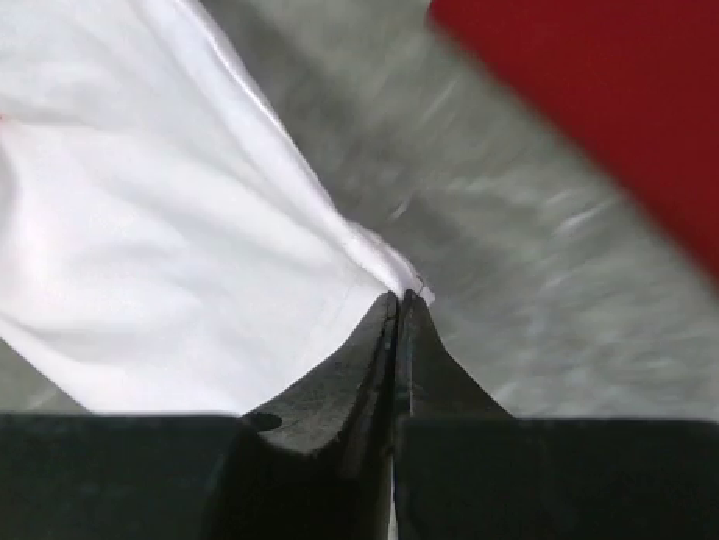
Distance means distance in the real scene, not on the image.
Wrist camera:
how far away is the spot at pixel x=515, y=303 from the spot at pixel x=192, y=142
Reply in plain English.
approx 18.3 cm
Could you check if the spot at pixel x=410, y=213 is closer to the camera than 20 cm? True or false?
False
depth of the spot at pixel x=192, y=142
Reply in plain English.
Maybe 27.5 cm.
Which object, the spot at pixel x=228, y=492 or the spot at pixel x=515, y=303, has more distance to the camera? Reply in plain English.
The spot at pixel x=515, y=303.
